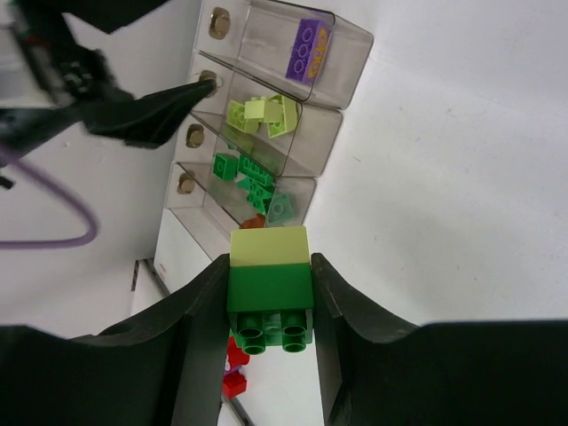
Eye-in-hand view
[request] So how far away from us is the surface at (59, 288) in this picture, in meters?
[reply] 0.751 meters
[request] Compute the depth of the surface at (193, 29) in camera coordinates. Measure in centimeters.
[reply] 66.9 centimeters
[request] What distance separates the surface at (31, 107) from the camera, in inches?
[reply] 11.1 inches
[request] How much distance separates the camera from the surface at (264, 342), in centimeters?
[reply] 13.7 centimeters
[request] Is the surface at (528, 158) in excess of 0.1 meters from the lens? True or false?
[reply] true
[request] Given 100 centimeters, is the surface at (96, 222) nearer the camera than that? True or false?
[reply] true
